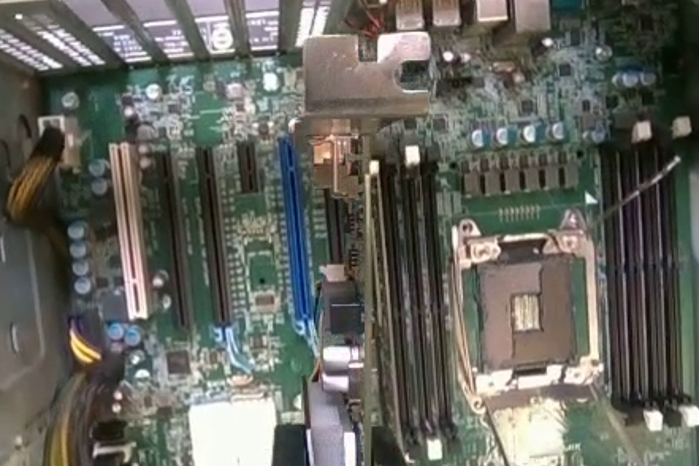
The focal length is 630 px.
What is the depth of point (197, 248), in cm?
31.7
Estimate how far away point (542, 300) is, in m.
0.32
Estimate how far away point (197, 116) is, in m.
0.31
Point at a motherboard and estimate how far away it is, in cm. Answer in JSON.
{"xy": [530, 309], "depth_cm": 32.4}
